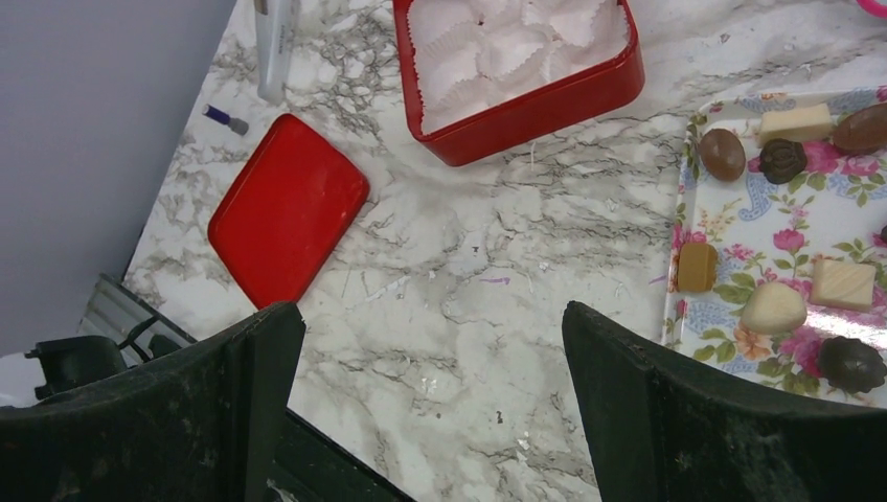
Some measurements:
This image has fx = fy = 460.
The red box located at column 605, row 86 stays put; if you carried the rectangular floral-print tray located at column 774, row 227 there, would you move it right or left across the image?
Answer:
left
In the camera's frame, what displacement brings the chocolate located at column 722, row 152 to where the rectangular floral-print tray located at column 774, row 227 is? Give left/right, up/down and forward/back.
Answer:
3.0 cm right / 4.9 cm down / 0.6 cm back
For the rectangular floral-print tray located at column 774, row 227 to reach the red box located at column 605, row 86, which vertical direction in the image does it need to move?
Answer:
up
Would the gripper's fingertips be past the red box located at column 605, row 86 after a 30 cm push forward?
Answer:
yes
